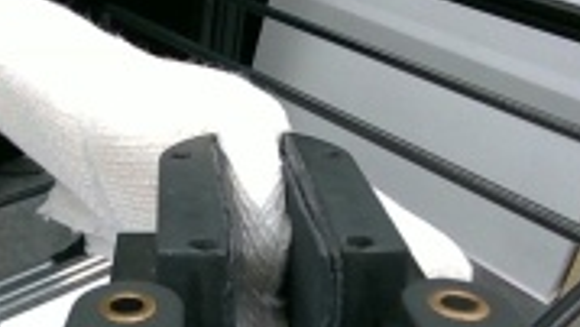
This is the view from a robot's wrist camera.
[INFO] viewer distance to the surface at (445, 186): 1.56 m
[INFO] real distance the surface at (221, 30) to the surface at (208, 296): 1.34 m
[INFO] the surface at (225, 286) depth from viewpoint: 0.08 m
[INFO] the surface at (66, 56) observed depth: 0.15 m
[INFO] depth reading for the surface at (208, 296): 0.08 m
